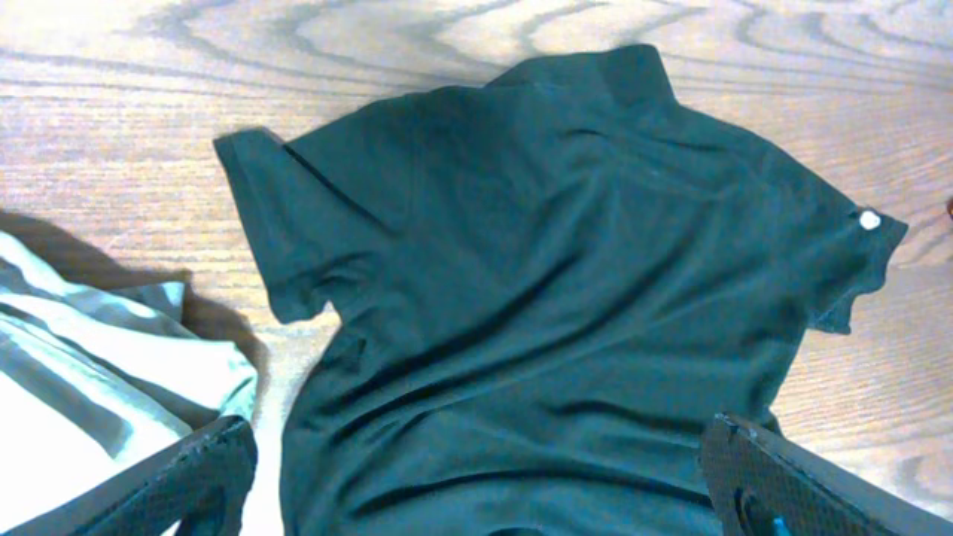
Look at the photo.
- If the end effector travels 10 centimeters straight along where it's pointed, does it stop short of the black T-shirt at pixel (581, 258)? Answer yes or no.
- Yes
- After going 20 centimeters forward, am I still short of the sleeve at pixel (322, 186)? Answer yes or no.
- Yes
- Quick one: lateral offset from the jaws to the black T-shirt?
- 8.7 centimeters right
- The gripper must shift which way to line up with the sleeve at pixel (322, 186), left or right?
- Left
